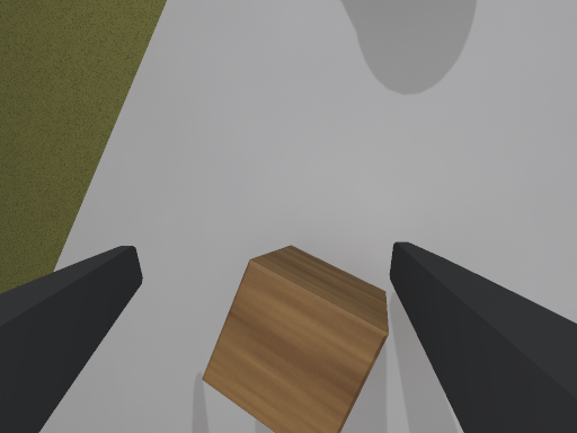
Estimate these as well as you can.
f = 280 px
Of the block at [299, 342] and the surface at [225, 206], the camera is farther from the surface at [225, 206].
The surface at [321, 31] sits 121 millimetres from the camera.
From the lens, the surface at [151, 201] is about 152 millimetres away.
The straight-line distance between the block at [299, 342] and the surface at [151, 201] is 115 millimetres.
